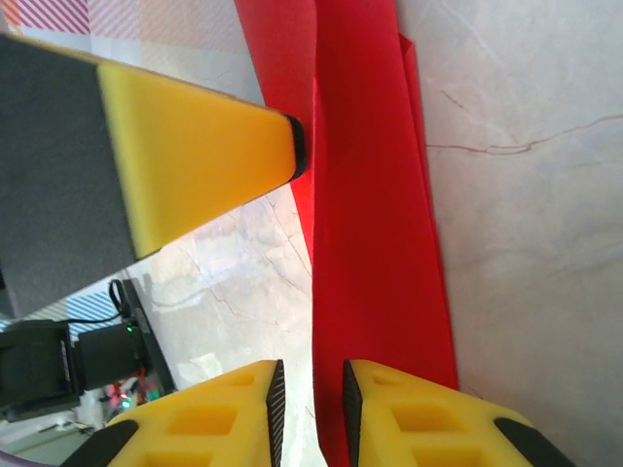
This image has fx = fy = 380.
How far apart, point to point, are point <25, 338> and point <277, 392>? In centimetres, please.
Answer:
Approximately 37.9 cm.
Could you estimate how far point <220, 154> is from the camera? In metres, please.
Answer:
Approximately 0.077 m.
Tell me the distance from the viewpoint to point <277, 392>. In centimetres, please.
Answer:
Approximately 8.4 cm.
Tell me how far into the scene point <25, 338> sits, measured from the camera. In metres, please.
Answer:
Approximately 0.355 m.
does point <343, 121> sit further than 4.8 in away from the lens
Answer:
No.
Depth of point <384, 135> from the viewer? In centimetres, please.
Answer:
Approximately 8.6 cm.
